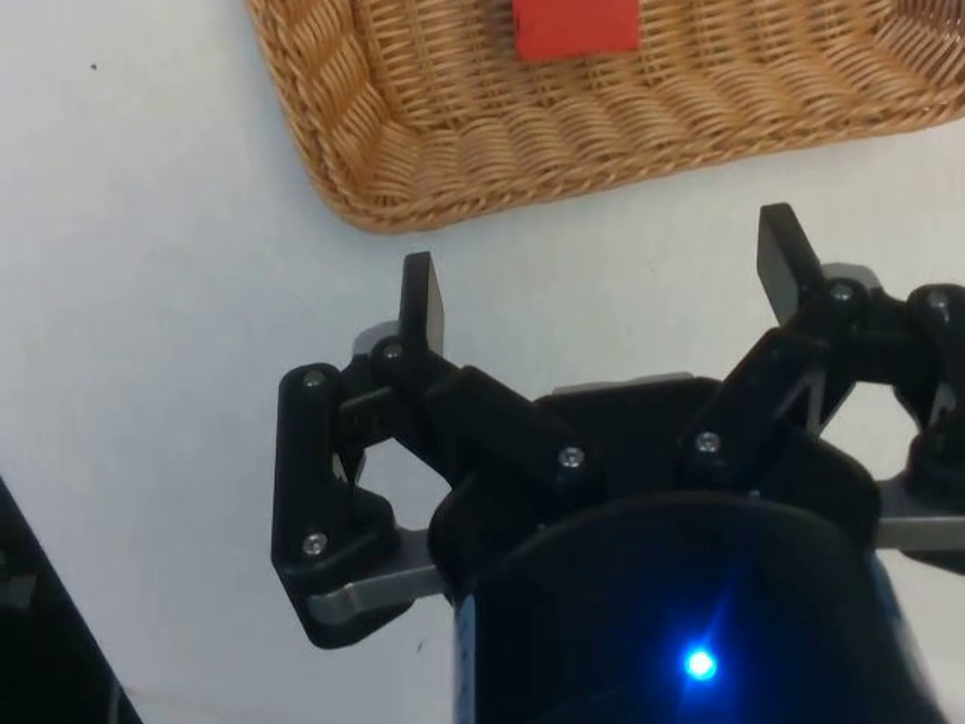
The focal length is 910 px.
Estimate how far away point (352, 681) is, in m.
0.65
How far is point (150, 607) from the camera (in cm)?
62.0
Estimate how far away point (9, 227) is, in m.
0.49
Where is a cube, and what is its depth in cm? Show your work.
Pixel: (573, 24)
Endpoints: (516, 30), (640, 30)
Size in the image = 640 - 516 = 124 px
Physical size ≈ 4.9 cm
Depth = focal length * physical size / size in the image = 910 * 4.9 / 124 = 36.0 cm
